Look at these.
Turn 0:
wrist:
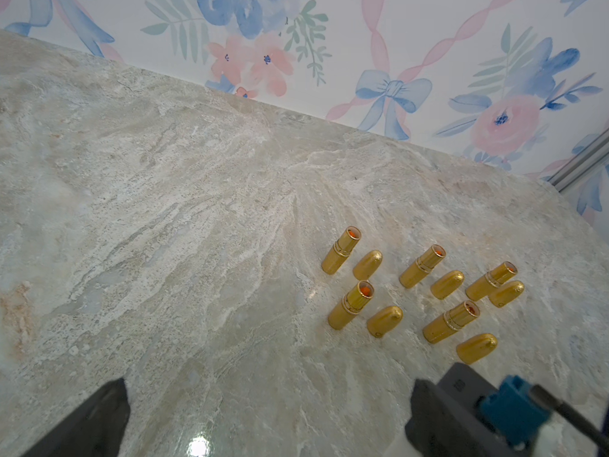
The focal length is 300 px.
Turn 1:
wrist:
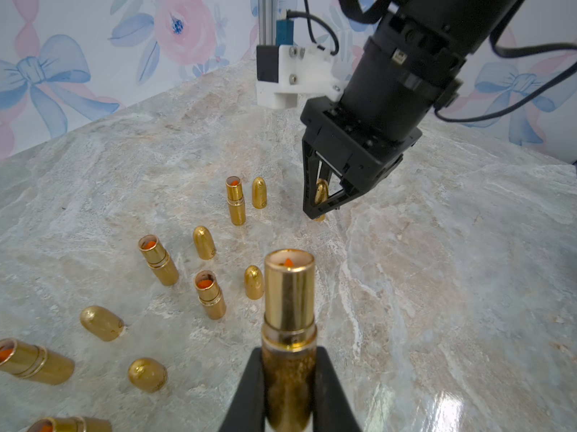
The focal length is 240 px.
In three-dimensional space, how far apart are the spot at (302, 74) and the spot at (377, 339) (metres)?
I'd say 0.231 m.
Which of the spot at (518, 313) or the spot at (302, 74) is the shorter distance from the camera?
I'd say the spot at (302, 74).
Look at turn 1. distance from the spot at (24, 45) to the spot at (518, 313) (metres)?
The distance is about 0.676 m.
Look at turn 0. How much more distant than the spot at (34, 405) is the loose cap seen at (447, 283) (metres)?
About 0.199 m.
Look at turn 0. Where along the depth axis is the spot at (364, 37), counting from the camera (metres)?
Somewhere near 0.504 m.
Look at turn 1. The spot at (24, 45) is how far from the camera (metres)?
Roughly 0.333 m.
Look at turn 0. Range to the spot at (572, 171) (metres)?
About 0.762 m from the camera.
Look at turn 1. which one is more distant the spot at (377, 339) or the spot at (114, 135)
the spot at (114, 135)
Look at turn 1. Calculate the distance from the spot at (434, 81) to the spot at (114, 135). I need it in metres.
Close to 0.444 m.
